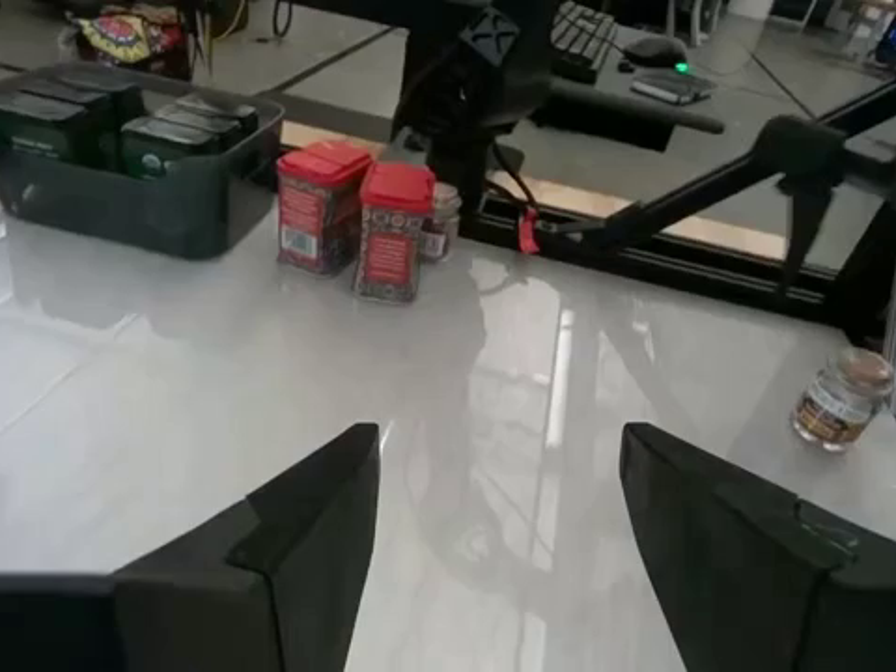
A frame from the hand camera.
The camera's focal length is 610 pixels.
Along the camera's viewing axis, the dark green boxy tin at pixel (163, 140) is 40 cm out.
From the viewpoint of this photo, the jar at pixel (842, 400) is 37 cm away.
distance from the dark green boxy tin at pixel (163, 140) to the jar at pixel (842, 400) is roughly 47 cm
